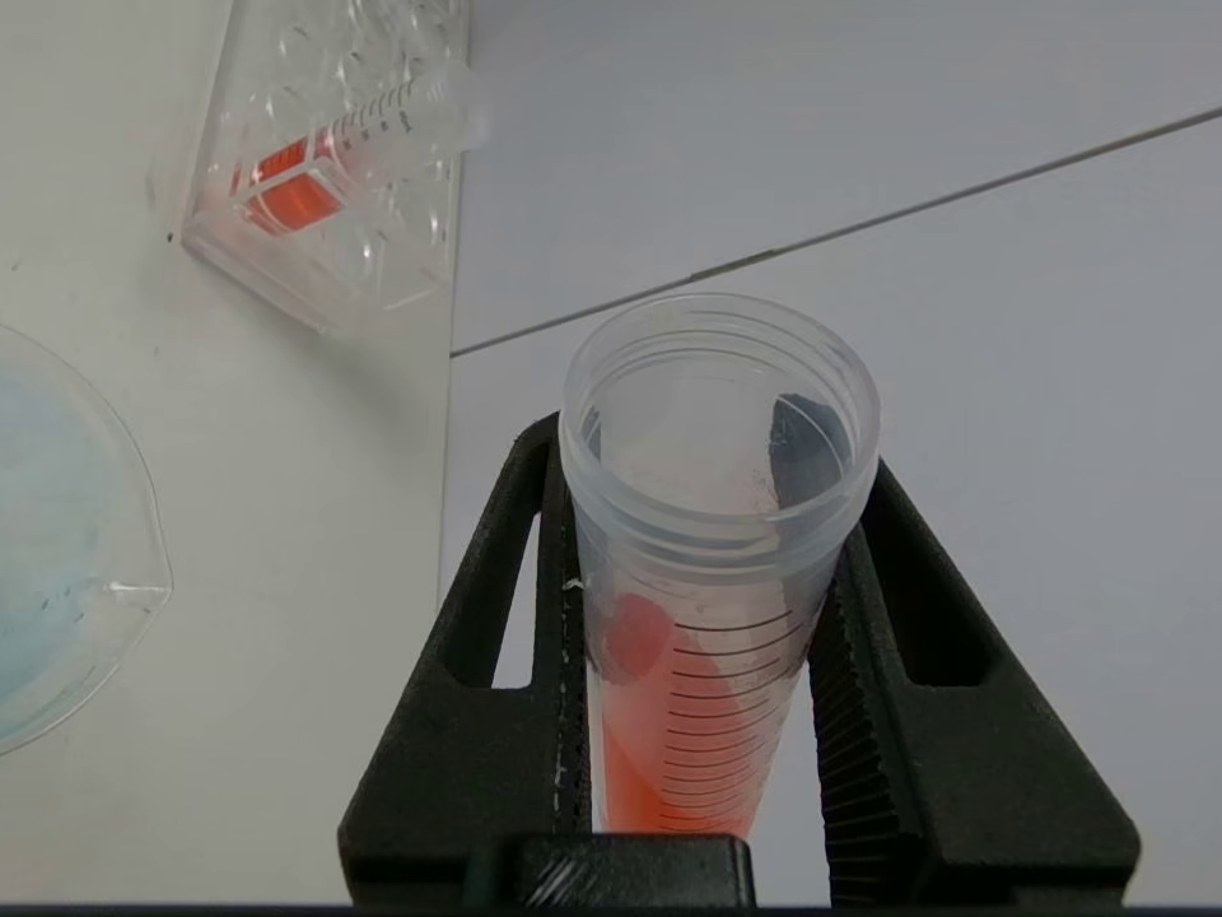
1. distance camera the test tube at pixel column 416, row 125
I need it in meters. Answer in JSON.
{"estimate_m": 0.309}
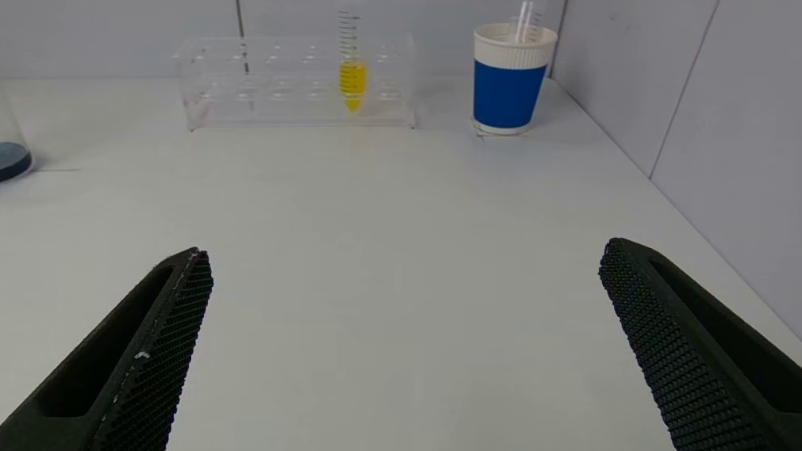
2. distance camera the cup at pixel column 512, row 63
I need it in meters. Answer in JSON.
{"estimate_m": 0.469}
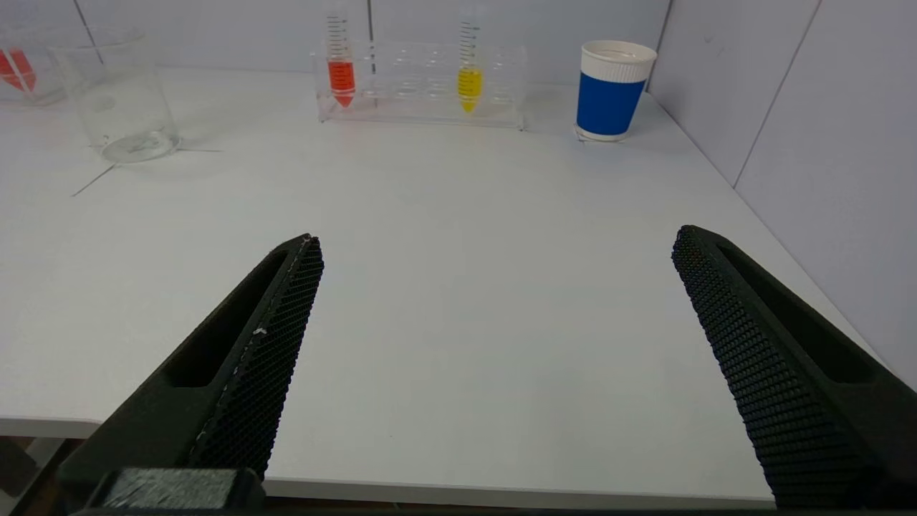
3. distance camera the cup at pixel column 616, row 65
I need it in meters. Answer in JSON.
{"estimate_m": 0.460}
